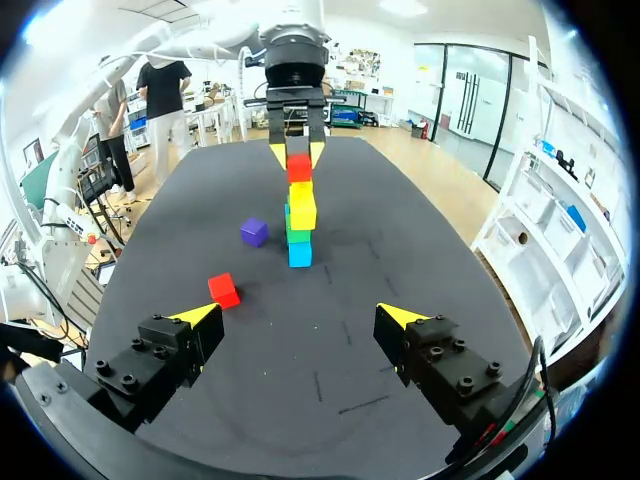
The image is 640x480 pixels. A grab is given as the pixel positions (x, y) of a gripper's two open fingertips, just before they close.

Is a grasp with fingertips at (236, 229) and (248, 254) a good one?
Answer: No

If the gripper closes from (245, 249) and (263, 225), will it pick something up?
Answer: Yes

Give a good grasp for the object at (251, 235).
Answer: [[243, 248], [269, 227]]

